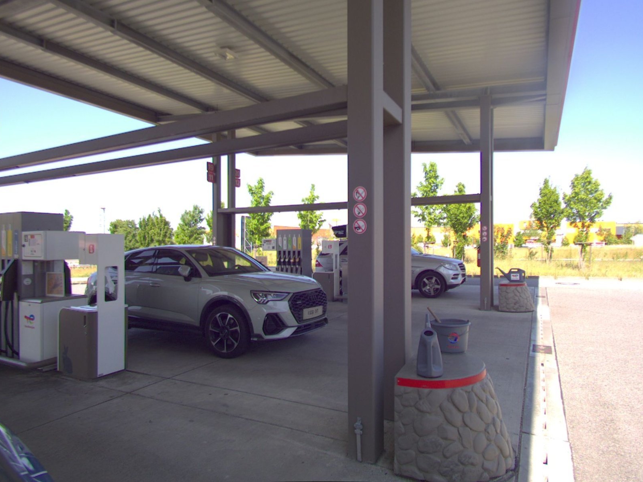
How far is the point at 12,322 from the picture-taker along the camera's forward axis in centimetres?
534

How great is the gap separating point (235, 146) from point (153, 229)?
4118cm

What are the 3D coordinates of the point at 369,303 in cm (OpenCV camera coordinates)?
(124, 157, 1034)

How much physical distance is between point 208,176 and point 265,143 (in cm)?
898

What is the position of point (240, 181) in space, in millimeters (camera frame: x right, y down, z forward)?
(-2777, -1972, 13771)

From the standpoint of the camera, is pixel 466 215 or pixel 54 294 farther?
pixel 466 215

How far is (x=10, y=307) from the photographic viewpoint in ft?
17.3

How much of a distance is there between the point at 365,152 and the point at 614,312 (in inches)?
330

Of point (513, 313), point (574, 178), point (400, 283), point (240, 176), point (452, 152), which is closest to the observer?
point (513, 313)

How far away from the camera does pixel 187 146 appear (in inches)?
175

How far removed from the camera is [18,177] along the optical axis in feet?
20.5

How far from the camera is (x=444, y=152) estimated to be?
15.1 meters

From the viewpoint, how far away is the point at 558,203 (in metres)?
26.0

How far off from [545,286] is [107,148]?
532 inches

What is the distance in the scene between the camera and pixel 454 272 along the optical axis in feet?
36.2

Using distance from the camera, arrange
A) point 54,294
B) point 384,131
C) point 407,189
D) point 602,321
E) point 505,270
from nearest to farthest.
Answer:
point 384,131, point 54,294, point 602,321, point 505,270, point 407,189

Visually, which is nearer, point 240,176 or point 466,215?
point 240,176

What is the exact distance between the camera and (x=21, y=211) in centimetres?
519

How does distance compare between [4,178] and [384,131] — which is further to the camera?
[4,178]

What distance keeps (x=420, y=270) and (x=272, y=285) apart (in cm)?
688

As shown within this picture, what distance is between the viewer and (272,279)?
18.3 ft

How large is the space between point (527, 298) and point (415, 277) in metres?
3.36

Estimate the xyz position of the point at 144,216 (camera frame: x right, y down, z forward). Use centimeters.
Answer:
(-1824, -247, 4138)
